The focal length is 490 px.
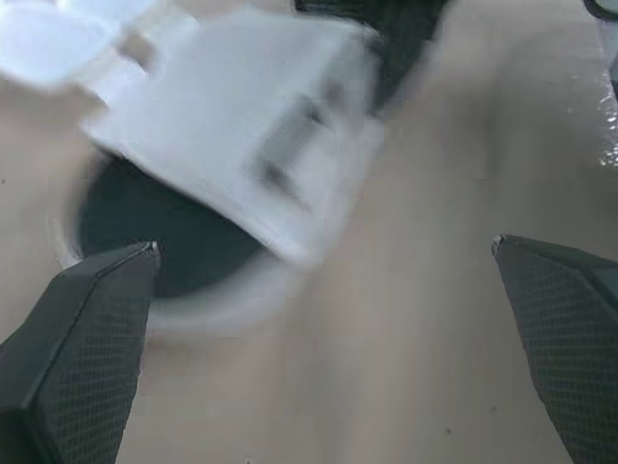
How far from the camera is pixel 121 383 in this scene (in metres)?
0.077

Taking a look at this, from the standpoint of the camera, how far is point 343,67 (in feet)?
0.641

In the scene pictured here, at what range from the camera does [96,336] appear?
6.8 centimetres

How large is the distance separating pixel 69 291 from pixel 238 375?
104mm

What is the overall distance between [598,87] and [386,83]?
0.199 meters

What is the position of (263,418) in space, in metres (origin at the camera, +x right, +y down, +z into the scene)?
(-0.015, 0.060, 0.155)

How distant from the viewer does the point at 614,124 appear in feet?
0.971

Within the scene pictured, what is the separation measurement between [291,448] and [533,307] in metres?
0.093

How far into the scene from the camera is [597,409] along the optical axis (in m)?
0.070

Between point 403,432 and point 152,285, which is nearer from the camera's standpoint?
point 152,285

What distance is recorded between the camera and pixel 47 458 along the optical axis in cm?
5.6

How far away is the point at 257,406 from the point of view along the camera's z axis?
0.519ft

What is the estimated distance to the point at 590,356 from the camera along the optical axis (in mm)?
71

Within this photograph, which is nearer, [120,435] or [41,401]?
[41,401]

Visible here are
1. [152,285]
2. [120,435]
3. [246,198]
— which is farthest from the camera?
[246,198]

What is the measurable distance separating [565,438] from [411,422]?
0.083 meters

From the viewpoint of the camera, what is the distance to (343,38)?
20.0cm

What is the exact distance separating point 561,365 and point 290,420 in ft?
0.323

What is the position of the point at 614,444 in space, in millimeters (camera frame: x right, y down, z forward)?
(41, 29, 66)

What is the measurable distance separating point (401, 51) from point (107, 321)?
0.190 metres

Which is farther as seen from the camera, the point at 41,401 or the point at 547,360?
the point at 547,360

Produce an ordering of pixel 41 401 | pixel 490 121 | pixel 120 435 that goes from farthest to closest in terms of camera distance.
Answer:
1. pixel 490 121
2. pixel 120 435
3. pixel 41 401

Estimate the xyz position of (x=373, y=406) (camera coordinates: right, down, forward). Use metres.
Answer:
(0.021, 0.058, 0.160)
